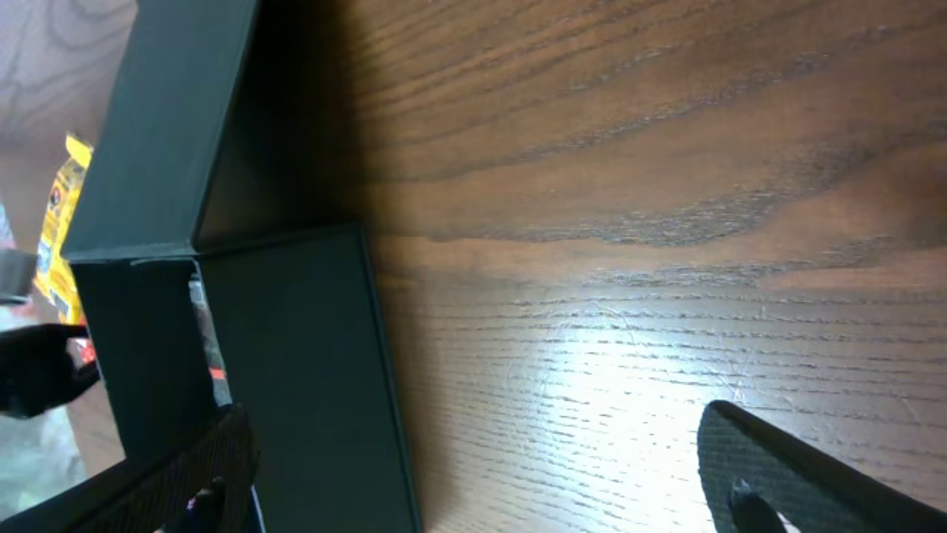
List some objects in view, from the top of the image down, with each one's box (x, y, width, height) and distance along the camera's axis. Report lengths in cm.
1. black box: [64, 0, 356, 533], 19.6 cm
2. yellow snack package: [34, 135, 58, 189], 46.7 cm

